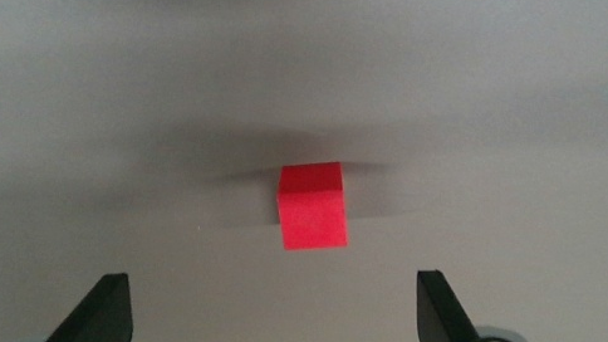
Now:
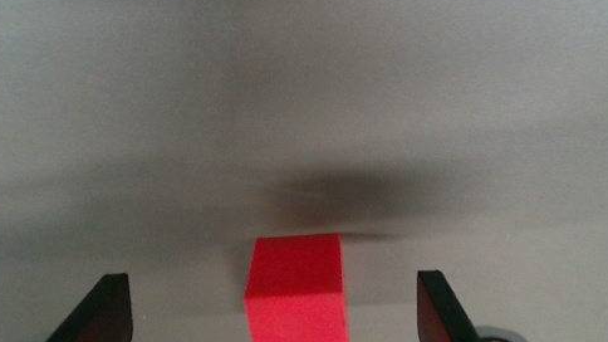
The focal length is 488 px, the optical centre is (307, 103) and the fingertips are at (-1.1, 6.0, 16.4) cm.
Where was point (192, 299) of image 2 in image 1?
[231, 213]
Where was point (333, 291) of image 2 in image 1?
[337, 189]
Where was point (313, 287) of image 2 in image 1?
[321, 188]
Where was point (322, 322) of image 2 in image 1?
[329, 212]
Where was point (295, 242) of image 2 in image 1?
[308, 167]
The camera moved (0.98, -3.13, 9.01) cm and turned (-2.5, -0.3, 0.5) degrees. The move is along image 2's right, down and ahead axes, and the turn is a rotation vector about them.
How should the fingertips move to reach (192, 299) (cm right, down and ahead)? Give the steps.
In image 1: (231, 213)
Lens distortion: small
Without the rotation = (231, 213) rotated by (2.5, 0.3, -0.5) degrees = (235, 191)
Shift in y = 191 − 299 = -108 px
Pixels from centre = 191 − 103 = 88 px
Depth = (focal length × move down − pixels from centre × move ahead) / shift = (488 × (-3.13) − 88 × 9.01) / (-108) = (-1527.44 − 792.88) / (-108) = -2320.32 / (-108) = 21.5 cm
Right of the camera = (x − centre x) × depth / focal length = (192 − 307) × 21.5 / 488 = -5.1 cm
Down from the camera = (y − centre y) × depth / focal length = (299 − 103) × 21.5 / 488 = 8.6 cm
From the fingertips = (right, down, depth) − fingertips = (-5.1, 8.6, 21.5) − (-1.1, 6.0, 16.4) = (-4.0, 2.6, 5.1) cm
Would the fingertips close on that exact spot? no
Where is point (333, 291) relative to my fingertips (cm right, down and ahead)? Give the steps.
In image 1: (337, 189)
Lens distortion: small
Without the rotation = (337, 189) rotated by (2.5, 0.3, -0.5) degrees = (340, 167)
Shift in y = 167 − 291 = -124 px
Pixels from centre = 167 − 103 = 64 px
Depth = (focal length × move down − pixels from centre × move ahead) / shift = (488 × (-3.13) − 64 × 9.01) / (-124) = (-1527.44 − 576.64) / (-124) = -2104.08 / (-124) = 17.0 cm
Right of the camera = (x − centre x) × depth / focal length = (333 − 307) × 17.0 / 488 = 0.9 cm
Down from the camera = (y − centre y) × depth / focal length = (291 − 103) × 17.0 / 488 = 6.5 cm
From the fingertips = (right, down, depth) − fingertips = (0.9, 6.5, 17.0) − (-1.1, 6.0, 16.4) = (2.0, 0.5, 0.6) cm
Would the fingertips close on that exact spot? maybe
